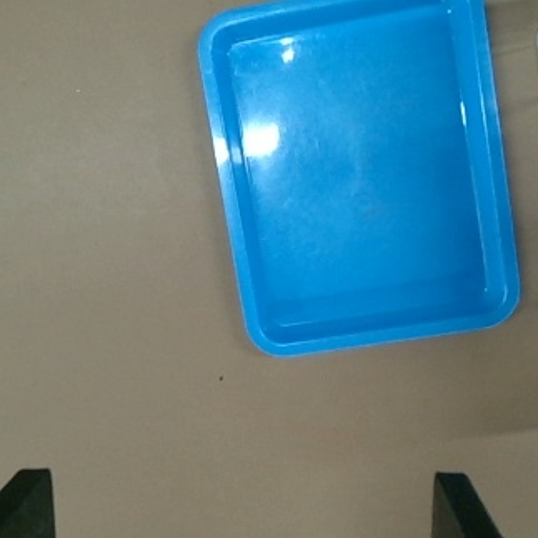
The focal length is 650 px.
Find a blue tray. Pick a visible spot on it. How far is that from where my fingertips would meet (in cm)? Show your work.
Where the fingertips would meet: at (242, 511), depth ≈ 16.4 cm
Blue tray: at (350, 97), depth ≈ 62.3 cm
Ahead = object depth - fingertip depth = 62.3 - 16.4 = 45.9 cm
Right of the fingertips ≈ 7.5 cm
Down from the fingertips ≈ -22.6 cm
Distance = sqrt(ahead^2 + right^2 + down^2) = sqrt(45.9^2 + 7.5^2 + (-22.6)^2) = 51.7 cm
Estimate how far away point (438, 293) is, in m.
0.641
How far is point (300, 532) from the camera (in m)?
0.688
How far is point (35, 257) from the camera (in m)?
0.669
